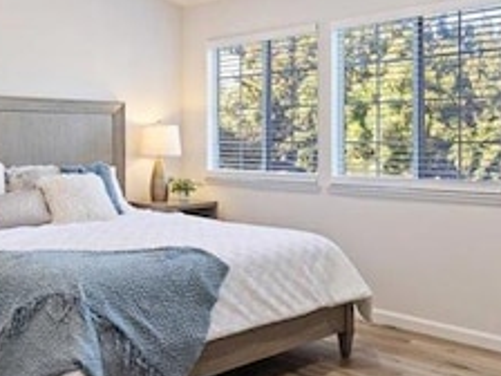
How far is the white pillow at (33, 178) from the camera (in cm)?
449.6
